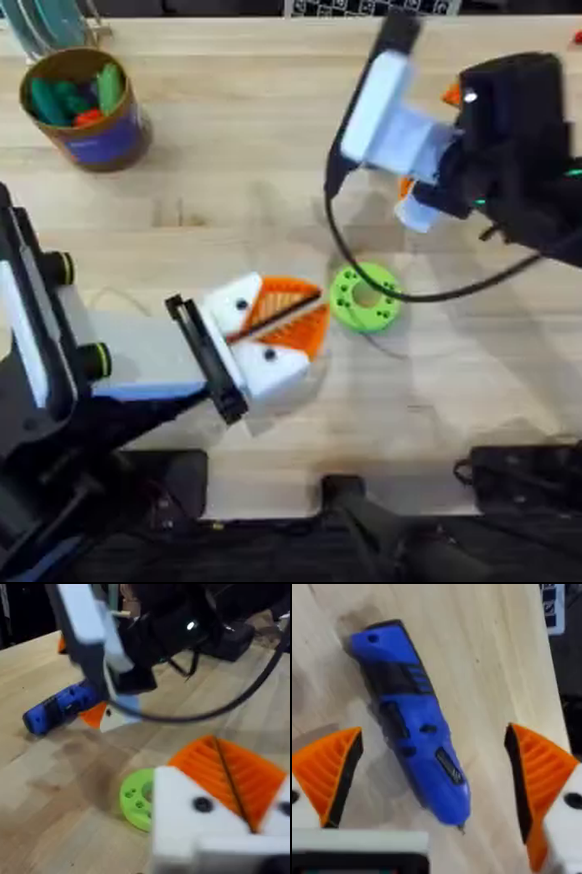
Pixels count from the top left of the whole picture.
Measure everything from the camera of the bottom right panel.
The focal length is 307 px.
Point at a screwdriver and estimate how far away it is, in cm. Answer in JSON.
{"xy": [412, 719], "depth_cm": 23.7}
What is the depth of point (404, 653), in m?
0.224
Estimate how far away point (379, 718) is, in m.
0.259
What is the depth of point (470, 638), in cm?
33.5
